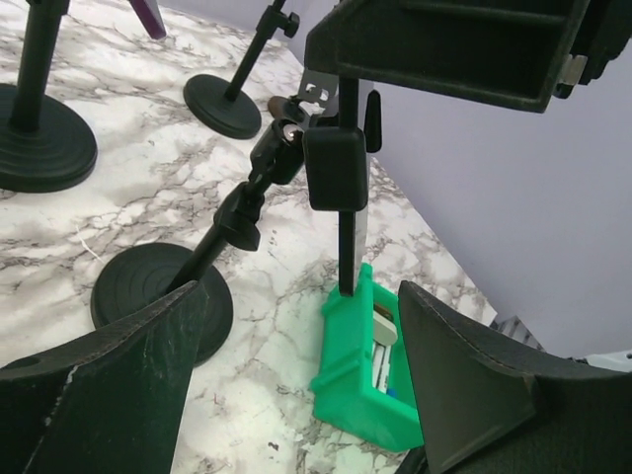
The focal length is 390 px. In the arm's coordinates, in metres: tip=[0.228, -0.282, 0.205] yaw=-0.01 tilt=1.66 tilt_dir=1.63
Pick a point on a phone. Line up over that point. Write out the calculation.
Phone: pixel (152, 19)
Where the gripper would land: (145, 439)
Gap right in the picture ≈ -0.108 m
Gap up in the picture ≈ 0.156 m
Picture right, in the arm's axes = (cos(yaw), sin(yaw)) = (cos(-0.01), sin(-0.01)) = (1.000, -0.010)
Picture up, in the arm's axes = (-sin(yaw), cos(yaw)) = (0.010, 1.000)
Move = gap right · picture right + gap up · picture up = -0.108 · (1.000, -0.010) + 0.156 · (0.010, 1.000) = (-0.106, 0.157) m
Target = tip + move = (0.228, -0.282) + (-0.106, 0.157) = (0.122, -0.125) m
Length of the move = √((-0.106)² + 0.157²) = 0.189 m
Lined up before moving (within 0.02 m)? 0.189 ≥ 0.02, so no
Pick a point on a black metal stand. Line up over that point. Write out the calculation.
Black metal stand: pixel (46, 142)
Where the gripper would land: (145, 439)
Gap right in the picture ≈ -0.157 m
Gap up in the picture ≈ 0.196 m
Picture right, in the arm's axes = (cos(yaw), sin(yaw)) = (cos(-0.01), sin(-0.01)) = (1.000, -0.010)
Picture up, in the arm's axes = (-sin(yaw), cos(yaw)) = (0.010, 1.000)
Move = gap right · picture right + gap up · picture up = -0.157 · (1.000, -0.010) + 0.196 · (0.010, 1.000) = (-0.155, 0.198) m
Target = tip + move = (0.228, -0.282) + (-0.155, 0.198) = (0.073, -0.084) m
Length of the move = √((-0.155)² + 0.198²) = 0.251 m
Lined up before moving (within 0.02 m)? 0.251 ≥ 0.02, so no
